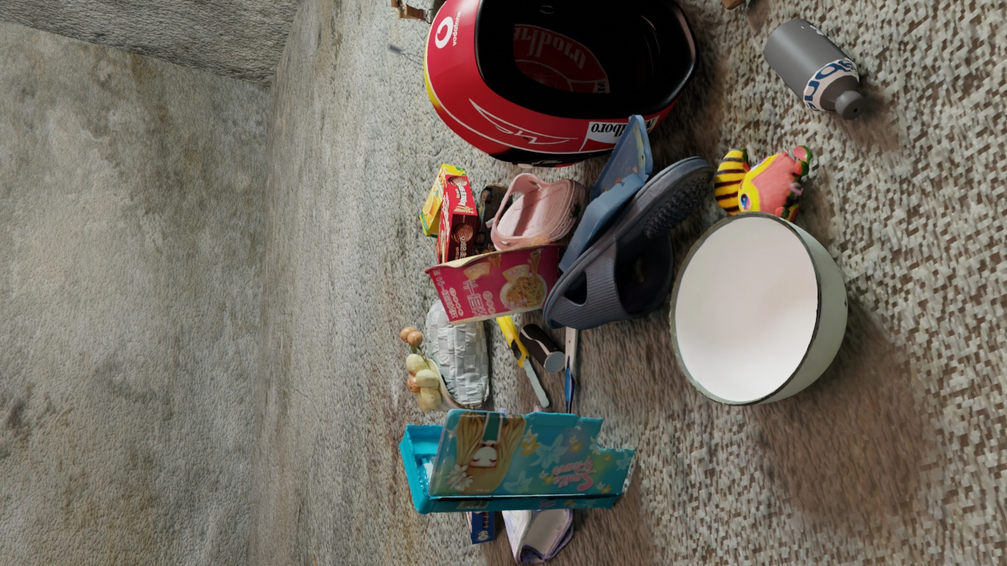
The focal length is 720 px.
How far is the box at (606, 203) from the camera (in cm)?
75.4
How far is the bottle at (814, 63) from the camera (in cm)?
58.3
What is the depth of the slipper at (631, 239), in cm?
72.2
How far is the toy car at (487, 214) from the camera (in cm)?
107.4
